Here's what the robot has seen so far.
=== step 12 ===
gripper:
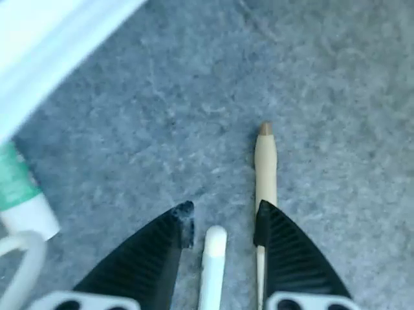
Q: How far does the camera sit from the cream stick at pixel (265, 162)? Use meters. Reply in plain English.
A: Its depth is about 0.151 m.
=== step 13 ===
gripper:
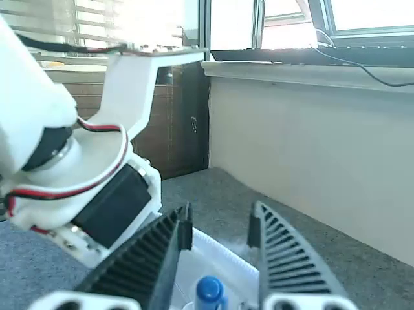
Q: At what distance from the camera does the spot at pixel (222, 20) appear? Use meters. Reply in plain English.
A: I'd estimate 0.762 m.
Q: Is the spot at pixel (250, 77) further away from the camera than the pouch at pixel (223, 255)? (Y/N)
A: Y
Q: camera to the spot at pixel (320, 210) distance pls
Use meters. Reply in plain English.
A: About 0.545 m from the camera.
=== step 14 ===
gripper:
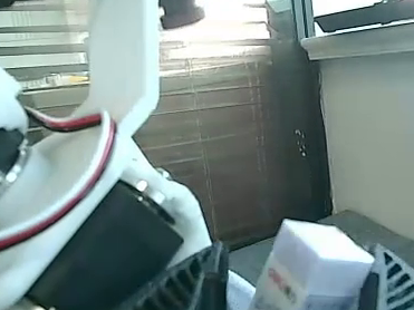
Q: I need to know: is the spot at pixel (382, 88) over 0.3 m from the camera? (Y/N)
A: Y
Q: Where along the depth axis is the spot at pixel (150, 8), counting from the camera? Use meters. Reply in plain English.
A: The depth is 0.133 m.
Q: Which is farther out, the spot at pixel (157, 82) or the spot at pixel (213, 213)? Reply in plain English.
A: The spot at pixel (213, 213), it's more distant.
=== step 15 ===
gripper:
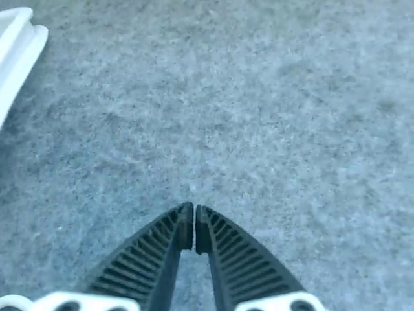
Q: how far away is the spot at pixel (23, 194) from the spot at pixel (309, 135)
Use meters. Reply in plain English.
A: About 0.175 m.
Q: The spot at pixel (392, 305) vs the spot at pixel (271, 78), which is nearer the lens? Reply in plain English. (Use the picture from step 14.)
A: Closer: the spot at pixel (392, 305)
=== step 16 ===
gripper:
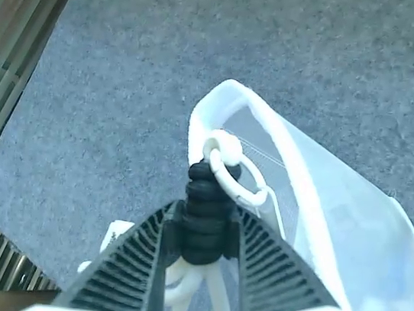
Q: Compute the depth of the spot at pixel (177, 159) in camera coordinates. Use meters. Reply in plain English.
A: It's 0.397 m away.
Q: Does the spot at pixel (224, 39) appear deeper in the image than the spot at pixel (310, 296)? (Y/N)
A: Y
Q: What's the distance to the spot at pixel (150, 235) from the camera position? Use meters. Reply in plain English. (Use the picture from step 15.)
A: It's about 0.106 m away.
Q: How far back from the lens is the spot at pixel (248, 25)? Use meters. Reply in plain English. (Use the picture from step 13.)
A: It's 0.814 m away.
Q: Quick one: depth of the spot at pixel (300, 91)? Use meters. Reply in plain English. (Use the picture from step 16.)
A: 0.344 m from the camera.
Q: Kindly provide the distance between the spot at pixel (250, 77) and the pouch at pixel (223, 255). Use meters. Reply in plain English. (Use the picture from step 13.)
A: Somewhere around 0.440 m.
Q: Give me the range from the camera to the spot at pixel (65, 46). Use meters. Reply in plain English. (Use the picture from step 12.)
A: It's roughly 0.137 m from the lens.
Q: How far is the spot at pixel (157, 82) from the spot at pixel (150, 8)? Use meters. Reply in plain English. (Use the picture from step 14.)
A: About 0.019 m apart.
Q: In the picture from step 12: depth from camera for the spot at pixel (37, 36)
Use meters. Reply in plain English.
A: About 0.135 m.
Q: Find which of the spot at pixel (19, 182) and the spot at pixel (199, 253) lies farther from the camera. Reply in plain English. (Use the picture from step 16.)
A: Farther: the spot at pixel (19, 182)
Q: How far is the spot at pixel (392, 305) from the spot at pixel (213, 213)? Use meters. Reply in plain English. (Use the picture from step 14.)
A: Straight line: 0.645 m.
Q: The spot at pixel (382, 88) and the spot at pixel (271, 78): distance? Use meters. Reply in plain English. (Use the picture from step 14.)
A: The distance is about 0.185 m.
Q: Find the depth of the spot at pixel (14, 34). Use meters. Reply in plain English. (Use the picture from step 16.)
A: 0.586 m, roughly.
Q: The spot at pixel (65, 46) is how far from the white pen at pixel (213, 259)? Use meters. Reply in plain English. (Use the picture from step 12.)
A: 0.128 m or so.
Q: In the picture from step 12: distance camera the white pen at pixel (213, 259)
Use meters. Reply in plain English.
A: The camera is 0.155 m from the white pen at pixel (213, 259).
